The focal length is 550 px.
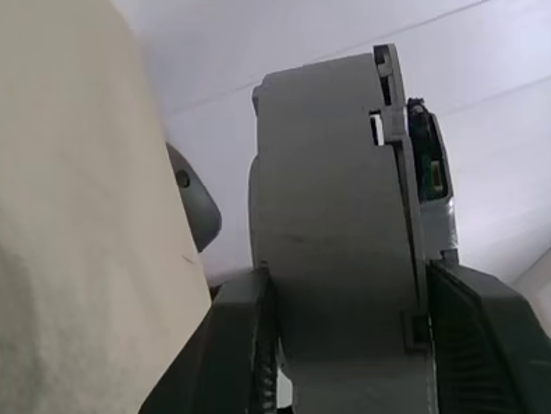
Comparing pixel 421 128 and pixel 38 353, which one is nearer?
pixel 421 128

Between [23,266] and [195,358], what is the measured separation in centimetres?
21.7

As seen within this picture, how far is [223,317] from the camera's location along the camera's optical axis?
76mm

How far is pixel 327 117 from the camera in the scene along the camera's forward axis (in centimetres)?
10.3

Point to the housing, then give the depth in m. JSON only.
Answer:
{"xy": [324, 286], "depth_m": 0.094}

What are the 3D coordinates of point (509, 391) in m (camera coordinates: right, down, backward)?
(0.027, 0.021, -0.061)

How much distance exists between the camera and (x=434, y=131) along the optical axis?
4.54 inches

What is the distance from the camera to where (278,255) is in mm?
96

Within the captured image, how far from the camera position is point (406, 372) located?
0.095m

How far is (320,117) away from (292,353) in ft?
0.143

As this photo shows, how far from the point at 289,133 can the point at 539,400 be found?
0.206 feet

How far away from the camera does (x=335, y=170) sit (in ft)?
0.323

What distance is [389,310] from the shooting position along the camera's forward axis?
9.2 centimetres

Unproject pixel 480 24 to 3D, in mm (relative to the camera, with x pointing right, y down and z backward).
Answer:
(330, -294, -876)

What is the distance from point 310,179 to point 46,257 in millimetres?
228

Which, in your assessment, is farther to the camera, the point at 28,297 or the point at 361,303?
the point at 28,297

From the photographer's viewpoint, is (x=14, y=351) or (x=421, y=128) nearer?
(x=421, y=128)

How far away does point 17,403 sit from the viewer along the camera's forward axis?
21.3 centimetres
